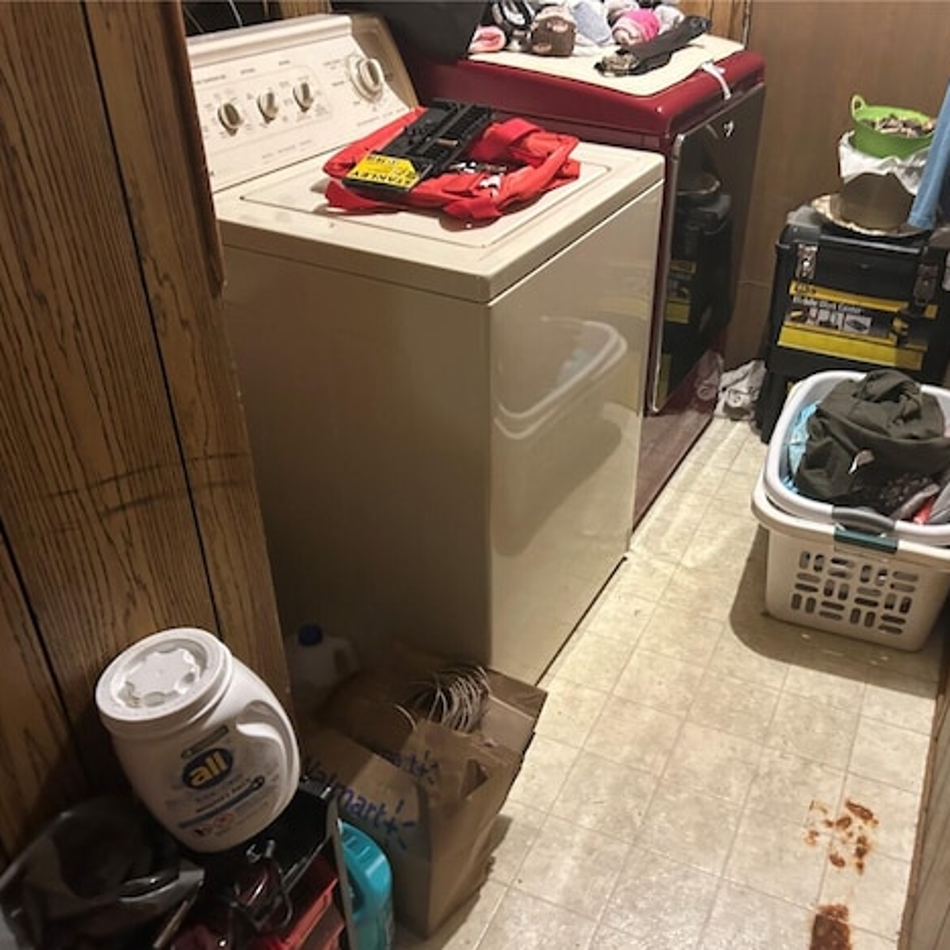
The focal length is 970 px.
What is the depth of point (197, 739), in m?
0.905
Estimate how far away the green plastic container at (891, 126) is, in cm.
239.1
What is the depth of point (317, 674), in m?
1.693
